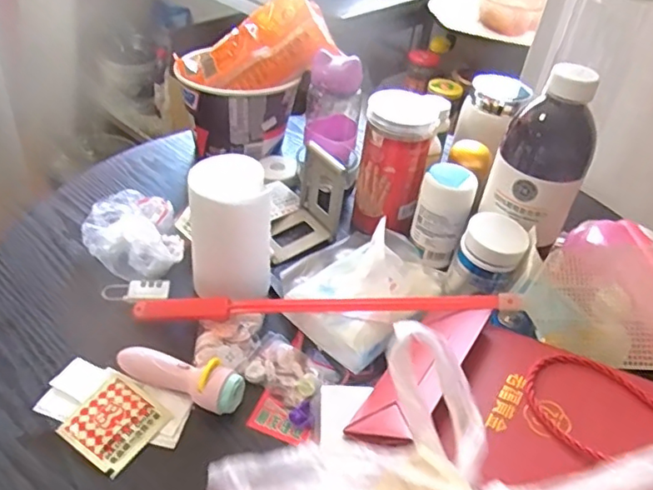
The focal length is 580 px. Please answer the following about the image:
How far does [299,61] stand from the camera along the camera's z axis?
2.445 ft

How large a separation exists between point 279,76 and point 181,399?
1.417 feet

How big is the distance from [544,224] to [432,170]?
0.123m

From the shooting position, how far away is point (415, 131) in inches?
24.00

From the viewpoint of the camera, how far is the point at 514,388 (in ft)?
1.376

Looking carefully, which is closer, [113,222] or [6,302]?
[6,302]

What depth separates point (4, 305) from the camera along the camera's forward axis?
0.544 metres

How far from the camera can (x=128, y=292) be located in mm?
556

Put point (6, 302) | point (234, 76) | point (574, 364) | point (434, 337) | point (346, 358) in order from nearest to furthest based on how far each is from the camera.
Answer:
point (434, 337) < point (574, 364) < point (346, 358) < point (6, 302) < point (234, 76)

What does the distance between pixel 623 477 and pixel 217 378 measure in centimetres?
31.7

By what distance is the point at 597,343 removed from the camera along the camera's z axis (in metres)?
0.459

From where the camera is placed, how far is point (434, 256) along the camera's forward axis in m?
0.623

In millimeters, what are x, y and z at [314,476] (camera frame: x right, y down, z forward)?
(-6, 106, 266)

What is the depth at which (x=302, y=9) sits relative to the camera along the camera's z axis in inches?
29.64

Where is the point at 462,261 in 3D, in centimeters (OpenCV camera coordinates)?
(12.8, 1.5, 54.1)

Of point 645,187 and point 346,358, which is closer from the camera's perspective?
point 346,358

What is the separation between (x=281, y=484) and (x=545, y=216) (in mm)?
380

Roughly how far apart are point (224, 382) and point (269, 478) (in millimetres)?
194

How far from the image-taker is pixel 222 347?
50.7 centimetres

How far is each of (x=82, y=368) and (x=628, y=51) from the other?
2.206 feet

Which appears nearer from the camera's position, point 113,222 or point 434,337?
point 434,337

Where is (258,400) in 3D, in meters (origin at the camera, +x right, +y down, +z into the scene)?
(-0.058, 0.132, 0.491)

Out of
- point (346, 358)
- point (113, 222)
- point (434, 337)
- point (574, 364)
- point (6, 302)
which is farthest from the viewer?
point (113, 222)
